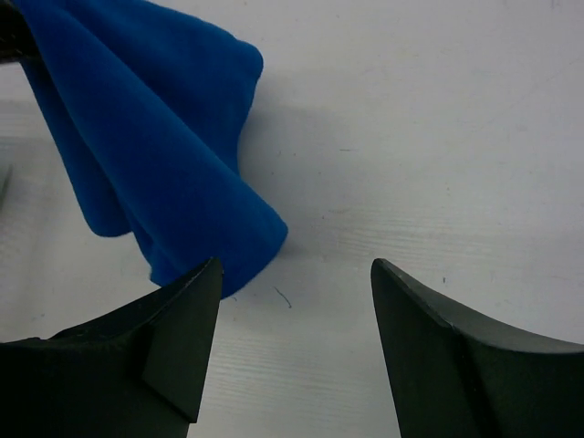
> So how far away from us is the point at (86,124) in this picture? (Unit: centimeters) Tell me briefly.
The point at (86,124) lies at roughly 14.3 cm from the camera.
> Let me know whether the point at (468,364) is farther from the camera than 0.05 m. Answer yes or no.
Yes.
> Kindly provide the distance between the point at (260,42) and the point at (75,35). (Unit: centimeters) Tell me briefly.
The Euclidean distance from the point at (260,42) to the point at (75,35) measures 27.1 cm.
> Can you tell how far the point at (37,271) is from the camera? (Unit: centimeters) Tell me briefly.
The point at (37,271) appears at a camera distance of 37.3 cm.
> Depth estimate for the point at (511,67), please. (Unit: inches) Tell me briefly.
In this image, the depth of the point at (511,67) is roughly 12.3 in.
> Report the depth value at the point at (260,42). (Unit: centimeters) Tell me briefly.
Relative to the camera, the point at (260,42) sits at a depth of 37.3 cm.
